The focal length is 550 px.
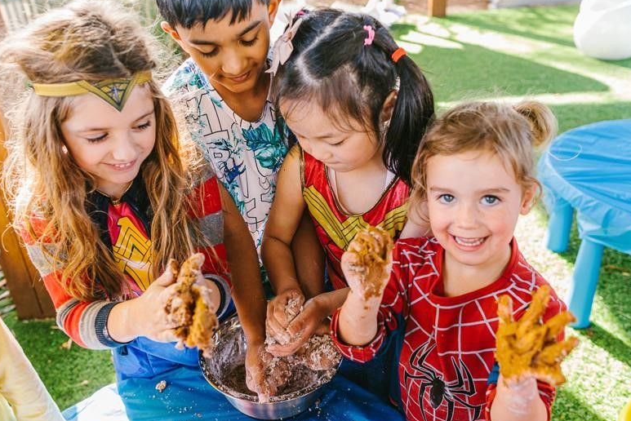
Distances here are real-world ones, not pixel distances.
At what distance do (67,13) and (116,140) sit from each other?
352 mm

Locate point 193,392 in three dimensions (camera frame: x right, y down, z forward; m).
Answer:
(-0.39, 0.58, 1.74)

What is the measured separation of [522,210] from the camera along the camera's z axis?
1.38 metres

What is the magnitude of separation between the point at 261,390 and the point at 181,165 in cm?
67

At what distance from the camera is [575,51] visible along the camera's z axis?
20.8ft

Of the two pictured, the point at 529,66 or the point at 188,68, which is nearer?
the point at 188,68

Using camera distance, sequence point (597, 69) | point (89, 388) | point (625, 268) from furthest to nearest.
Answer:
1. point (597, 69)
2. point (625, 268)
3. point (89, 388)

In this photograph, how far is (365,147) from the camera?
1.47 metres

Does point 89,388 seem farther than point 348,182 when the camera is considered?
Yes

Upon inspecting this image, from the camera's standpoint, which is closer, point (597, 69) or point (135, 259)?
point (135, 259)

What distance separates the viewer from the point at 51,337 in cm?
297

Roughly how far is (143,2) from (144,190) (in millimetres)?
5450

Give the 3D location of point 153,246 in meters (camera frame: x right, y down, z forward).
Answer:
(-0.47, 0.11, 1.58)

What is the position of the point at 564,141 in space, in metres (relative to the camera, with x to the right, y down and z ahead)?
(1.42, -0.39, 3.21)

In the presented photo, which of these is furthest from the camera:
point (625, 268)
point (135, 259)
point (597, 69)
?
point (597, 69)

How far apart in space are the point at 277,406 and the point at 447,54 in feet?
18.6

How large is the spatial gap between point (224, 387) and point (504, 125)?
101cm

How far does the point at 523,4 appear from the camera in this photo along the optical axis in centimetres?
841

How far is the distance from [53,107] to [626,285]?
122 inches

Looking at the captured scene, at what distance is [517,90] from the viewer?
544 centimetres

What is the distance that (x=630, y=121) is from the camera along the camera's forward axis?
134 inches

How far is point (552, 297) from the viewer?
1298 mm

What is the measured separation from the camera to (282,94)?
148 cm
